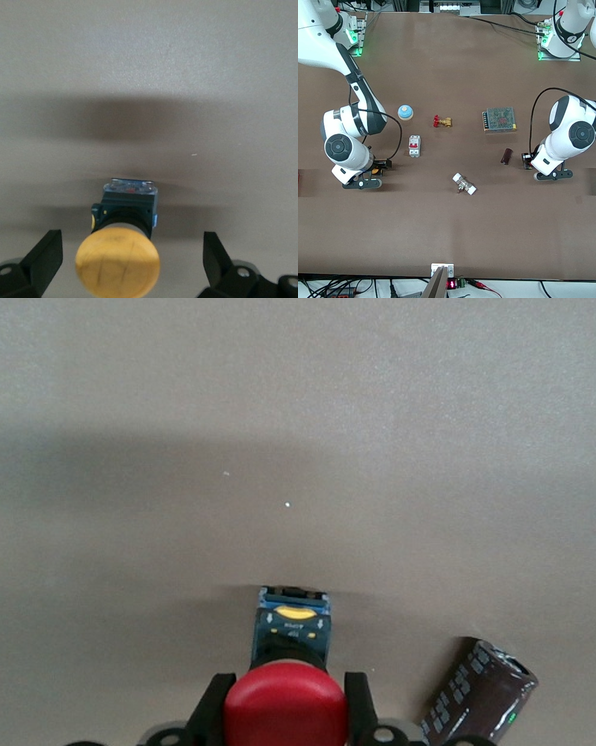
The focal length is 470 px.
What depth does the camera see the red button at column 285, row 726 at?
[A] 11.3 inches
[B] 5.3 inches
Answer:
[B]
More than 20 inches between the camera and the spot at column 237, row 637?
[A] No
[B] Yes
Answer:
[A]
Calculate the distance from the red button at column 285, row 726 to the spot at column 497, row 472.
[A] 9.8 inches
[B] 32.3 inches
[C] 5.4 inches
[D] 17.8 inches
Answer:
[C]
